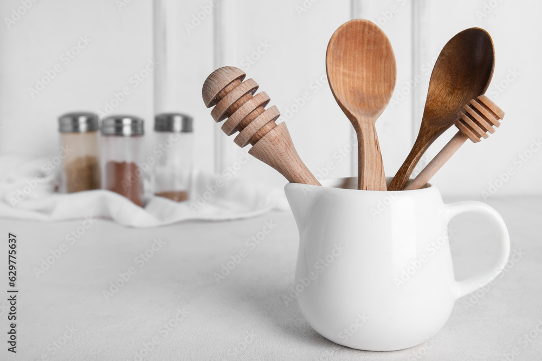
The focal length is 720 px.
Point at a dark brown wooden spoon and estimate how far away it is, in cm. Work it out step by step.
Position in the image: (451, 91)
Edges: (395, 190), (485, 31)
Span in the image = √((485 - 395)² + (190 - 31)²) = 183 px
Physical span ≈ 11.9 cm
Distance from the camera = focal length × physical span / span in the image = 720 × 11.9 / 183 = 46.8 cm
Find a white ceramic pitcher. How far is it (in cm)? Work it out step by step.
Position in the image: (380, 262)
Edges: (299, 253), (496, 275)
Span in the image = √((496 - 299)² + (275 - 253)²) = 198 px
Physical span ≈ 11.6 cm
Distance from the camera = focal length × physical span / span in the image = 720 × 11.6 / 198 = 42.2 cm
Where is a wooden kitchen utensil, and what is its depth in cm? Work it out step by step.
Position in the image: (363, 89)
Edges: (356, 19), (373, 189)
Span in the image = √((373 - 356)² + (189 - 19)²) = 171 px
Physical span ≈ 11.1 cm
Distance from the camera = focal length × physical span / span in the image = 720 × 11.1 / 171 = 46.7 cm
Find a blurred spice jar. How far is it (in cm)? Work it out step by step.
Position in the image: (123, 156)
Edges: (120, 115), (128, 198)
Span in the image = √((128 - 120)² + (198 - 115)²) = 83 px
Physical span ≈ 10.3 cm
Distance from the camera = focal length × physical span / span in the image = 720 × 10.3 / 83 = 89.3 cm
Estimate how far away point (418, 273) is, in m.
0.420
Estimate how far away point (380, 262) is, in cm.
41.7
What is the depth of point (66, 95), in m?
0.988
